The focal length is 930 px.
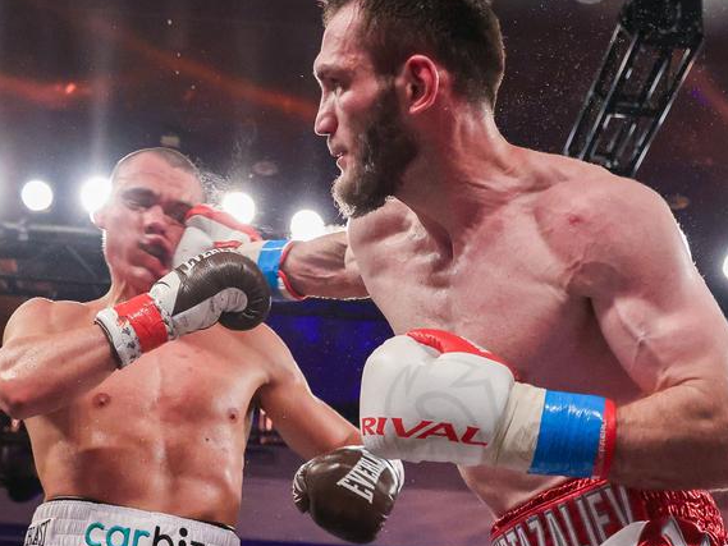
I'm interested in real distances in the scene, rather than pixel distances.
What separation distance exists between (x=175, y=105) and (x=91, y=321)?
3.59 m

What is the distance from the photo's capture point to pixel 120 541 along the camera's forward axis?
2.29 meters

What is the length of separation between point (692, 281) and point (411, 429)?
1.58ft

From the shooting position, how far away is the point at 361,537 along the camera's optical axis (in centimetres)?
197

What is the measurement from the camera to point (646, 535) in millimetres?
1400

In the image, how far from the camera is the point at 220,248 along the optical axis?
2.53m

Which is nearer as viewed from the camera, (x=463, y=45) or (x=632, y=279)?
(x=632, y=279)

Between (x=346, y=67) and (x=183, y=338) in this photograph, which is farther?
(x=183, y=338)

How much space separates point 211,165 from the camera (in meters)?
6.44

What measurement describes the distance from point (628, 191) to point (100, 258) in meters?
4.92

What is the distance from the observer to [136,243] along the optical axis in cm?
295

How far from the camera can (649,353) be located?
139 cm

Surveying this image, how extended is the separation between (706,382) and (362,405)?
50cm

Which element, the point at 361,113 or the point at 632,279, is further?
the point at 361,113

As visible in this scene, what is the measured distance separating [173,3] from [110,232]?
2.66 metres

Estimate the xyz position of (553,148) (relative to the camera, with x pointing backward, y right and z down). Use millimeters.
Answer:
(-6119, 1241, -813)

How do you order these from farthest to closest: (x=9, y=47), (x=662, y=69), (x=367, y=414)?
1. (x=9, y=47)
2. (x=662, y=69)
3. (x=367, y=414)

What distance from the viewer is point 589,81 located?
5485mm

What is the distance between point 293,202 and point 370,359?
5320 millimetres

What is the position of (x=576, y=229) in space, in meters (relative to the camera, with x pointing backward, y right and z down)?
(-1.52, 0.35, -0.07)

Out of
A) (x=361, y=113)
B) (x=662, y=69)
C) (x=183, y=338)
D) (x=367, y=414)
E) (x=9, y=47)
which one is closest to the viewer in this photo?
(x=367, y=414)

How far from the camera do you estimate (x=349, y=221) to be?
6.63 ft

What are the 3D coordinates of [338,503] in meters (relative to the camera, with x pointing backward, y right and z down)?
(-1.95, -0.05, 0.48)
